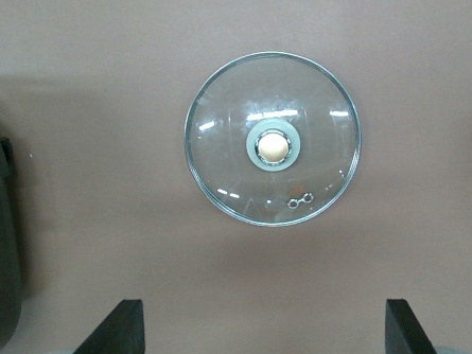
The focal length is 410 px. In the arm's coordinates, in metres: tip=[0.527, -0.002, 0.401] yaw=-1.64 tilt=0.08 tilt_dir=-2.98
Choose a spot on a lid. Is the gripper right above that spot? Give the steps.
Lid: at (273, 138)
Spot straight below the gripper: (278, 157)
Gap right in the image ≈ -0.006 m
Gap up in the image ≈ 0.024 m
Image right, in the arm's axes = (cos(yaw), sin(yaw)) = (cos(-1.64), sin(-1.64)) = (-0.069, -0.998)
Image up, in the arm's axes = (-sin(yaw), cos(yaw)) = (0.998, -0.069)
Move = gap right * image right + gap up * image up = -0.006 * (-0.069, -0.998) + 0.024 * (0.998, -0.069) = (0.024, 0.004) m
Target = tip + move = (0.527, -0.002) + (0.024, 0.004) = (0.551, 0.002) m
Distance to move = sqrt(0.024^2 + 0.004^2) = 0.024 m
Lined up (within 0.02 m)? 0.024 >= 0.02, so no
